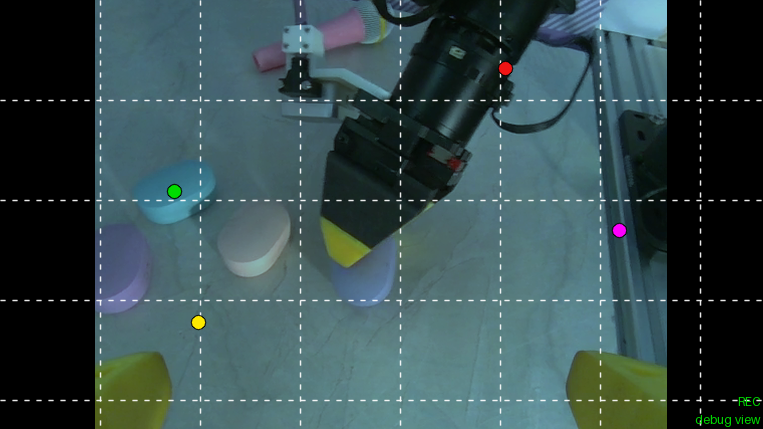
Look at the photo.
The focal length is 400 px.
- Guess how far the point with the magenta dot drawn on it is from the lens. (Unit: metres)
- around 0.340 m
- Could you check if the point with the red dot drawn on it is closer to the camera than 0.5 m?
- yes
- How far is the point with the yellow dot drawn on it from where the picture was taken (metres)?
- around 0.250 m
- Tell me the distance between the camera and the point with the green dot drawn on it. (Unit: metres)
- around 0.285 m
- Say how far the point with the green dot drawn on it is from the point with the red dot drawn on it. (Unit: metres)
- around 0.239 m
